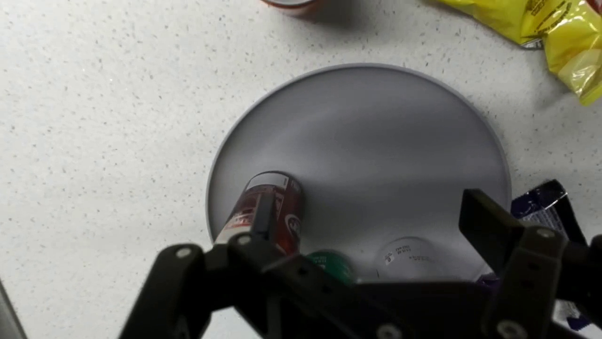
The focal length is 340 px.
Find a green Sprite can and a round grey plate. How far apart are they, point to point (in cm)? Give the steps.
Green Sprite can: at (333, 262), depth: about 31.3 cm
Round grey plate: at (383, 141), depth: about 28.9 cm
Gap in the image plane: about 11.5 cm
Depth gap = 31.3 - 28.9 = 2.4 cm
Straight-line distance = sqrt(gap in the image plane^2 + depth gap^2) = sqrt(11.5^2 + 2.4^2) = 11.7 cm
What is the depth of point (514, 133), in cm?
28.6
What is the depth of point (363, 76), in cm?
26.9
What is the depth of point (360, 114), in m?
0.281
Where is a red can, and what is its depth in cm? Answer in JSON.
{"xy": [276, 182], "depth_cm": 28.5}
